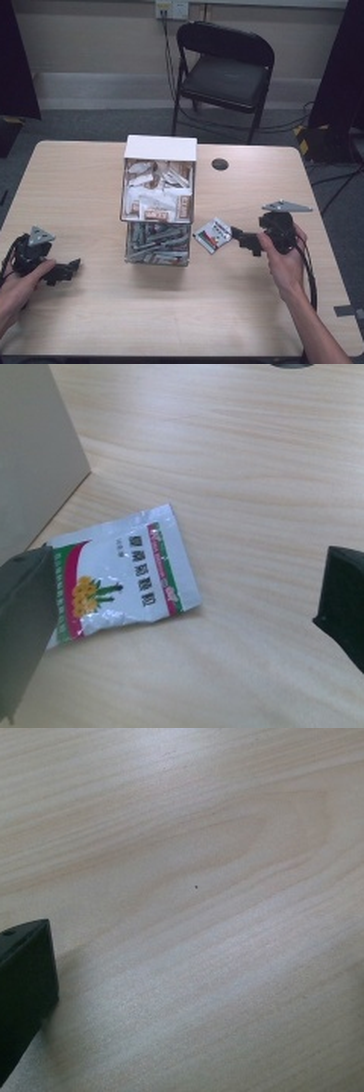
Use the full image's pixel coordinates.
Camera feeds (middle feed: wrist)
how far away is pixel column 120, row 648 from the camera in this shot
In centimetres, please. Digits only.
17

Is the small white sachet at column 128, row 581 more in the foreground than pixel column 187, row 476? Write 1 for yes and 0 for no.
1

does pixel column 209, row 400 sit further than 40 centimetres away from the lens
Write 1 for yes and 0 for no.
0

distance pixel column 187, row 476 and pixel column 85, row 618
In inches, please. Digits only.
4

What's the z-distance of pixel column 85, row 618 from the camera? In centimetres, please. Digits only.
18

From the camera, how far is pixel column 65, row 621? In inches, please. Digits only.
7

